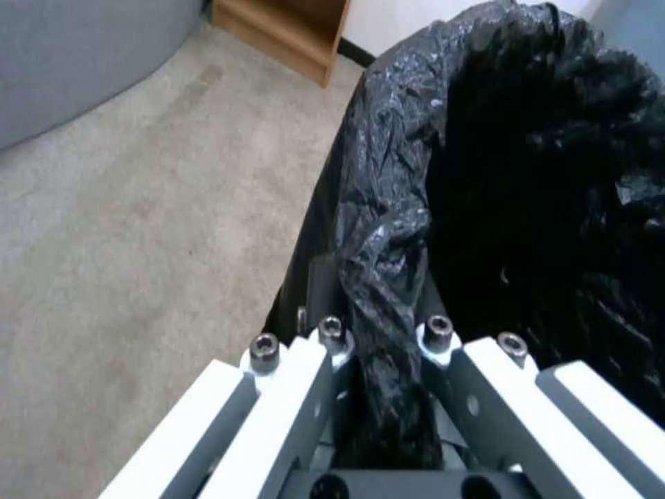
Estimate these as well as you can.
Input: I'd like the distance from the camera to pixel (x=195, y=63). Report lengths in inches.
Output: It's about 35.4 inches away.
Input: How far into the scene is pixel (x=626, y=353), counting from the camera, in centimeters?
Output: 20.9 centimeters from the camera.
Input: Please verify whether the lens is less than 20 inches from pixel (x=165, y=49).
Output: No.
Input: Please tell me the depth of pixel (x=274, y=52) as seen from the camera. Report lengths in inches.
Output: Depth: 43.0 inches.
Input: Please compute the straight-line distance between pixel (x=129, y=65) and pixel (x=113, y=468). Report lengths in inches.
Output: My estimate is 24.1 inches.
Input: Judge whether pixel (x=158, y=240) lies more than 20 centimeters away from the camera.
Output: Yes.
